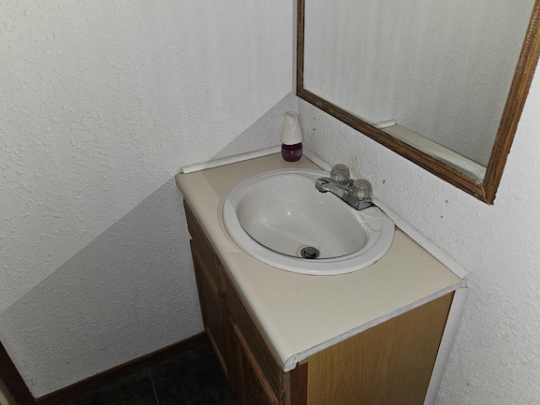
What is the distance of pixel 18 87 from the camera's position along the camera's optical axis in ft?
3.47

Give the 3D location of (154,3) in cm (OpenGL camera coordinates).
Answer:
(-30, 53, -110)

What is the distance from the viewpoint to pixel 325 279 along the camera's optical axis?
909 mm

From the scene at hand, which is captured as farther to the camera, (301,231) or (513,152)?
(301,231)

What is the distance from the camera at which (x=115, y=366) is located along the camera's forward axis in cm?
162

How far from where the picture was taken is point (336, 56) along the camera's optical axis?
1224 mm

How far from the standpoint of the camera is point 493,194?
0.78m

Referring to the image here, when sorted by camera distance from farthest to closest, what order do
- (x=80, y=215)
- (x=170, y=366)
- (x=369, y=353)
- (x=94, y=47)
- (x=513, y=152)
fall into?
(x=170, y=366) > (x=80, y=215) > (x=94, y=47) > (x=369, y=353) > (x=513, y=152)

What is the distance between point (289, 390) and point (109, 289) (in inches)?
33.2

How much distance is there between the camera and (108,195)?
1.30m

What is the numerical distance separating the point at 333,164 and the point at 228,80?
418mm

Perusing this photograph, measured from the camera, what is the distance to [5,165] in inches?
44.5

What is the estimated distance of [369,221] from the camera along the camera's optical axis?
1.07 meters

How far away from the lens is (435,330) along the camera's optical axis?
96cm

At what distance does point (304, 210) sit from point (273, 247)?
0.56 feet

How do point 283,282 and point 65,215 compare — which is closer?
point 283,282

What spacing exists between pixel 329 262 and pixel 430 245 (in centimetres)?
24

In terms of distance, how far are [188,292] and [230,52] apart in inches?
35.3

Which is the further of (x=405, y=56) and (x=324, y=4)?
(x=324, y=4)

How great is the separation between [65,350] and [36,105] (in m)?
0.88

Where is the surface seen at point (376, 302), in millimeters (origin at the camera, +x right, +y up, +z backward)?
(219, -205, -848)

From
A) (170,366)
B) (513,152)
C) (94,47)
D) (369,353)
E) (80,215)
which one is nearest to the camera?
(513,152)

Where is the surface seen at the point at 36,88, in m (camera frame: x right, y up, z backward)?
(-0.60, 0.29, -1.08)
